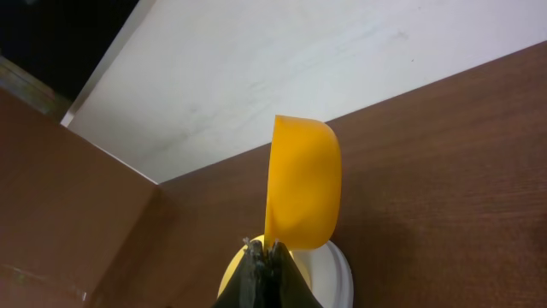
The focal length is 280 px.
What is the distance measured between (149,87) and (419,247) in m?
0.625

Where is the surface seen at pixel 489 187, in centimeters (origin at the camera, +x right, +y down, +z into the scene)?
(23.1, 3.6, 29.1)

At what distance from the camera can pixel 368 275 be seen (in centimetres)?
31.8

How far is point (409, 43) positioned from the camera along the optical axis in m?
0.405

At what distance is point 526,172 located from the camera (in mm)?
277

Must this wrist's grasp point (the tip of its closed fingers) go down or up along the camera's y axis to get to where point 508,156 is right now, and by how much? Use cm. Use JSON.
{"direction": "up", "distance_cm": 3.2}

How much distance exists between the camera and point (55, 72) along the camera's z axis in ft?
2.769

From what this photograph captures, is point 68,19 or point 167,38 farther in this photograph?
point 68,19

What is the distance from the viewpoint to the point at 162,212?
86.4 centimetres

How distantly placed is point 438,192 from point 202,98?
0.494 m

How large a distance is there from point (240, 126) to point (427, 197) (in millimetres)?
439

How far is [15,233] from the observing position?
0.763 metres

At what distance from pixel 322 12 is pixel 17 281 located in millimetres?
990

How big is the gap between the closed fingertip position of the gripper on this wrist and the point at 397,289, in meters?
0.258

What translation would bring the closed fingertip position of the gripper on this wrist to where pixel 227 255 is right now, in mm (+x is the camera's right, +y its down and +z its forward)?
(-81, 154, 419)

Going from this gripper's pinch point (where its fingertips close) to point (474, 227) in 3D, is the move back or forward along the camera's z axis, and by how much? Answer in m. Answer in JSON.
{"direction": "forward", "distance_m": 0.182}

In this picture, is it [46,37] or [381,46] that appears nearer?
[381,46]

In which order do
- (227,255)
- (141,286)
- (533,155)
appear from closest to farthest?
(533,155)
(227,255)
(141,286)

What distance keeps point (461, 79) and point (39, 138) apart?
1.113 m

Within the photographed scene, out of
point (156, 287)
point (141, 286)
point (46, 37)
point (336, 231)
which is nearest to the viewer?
point (336, 231)

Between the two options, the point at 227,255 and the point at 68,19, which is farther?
the point at 68,19

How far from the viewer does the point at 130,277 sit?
0.734 metres

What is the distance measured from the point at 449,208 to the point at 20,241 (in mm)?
1022

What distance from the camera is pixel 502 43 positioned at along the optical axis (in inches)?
14.56

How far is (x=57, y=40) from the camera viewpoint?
2.443 feet

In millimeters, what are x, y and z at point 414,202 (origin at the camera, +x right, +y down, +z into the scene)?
(174, 59, 336)

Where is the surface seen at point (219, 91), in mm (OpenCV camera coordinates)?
(-111, -134, 595)
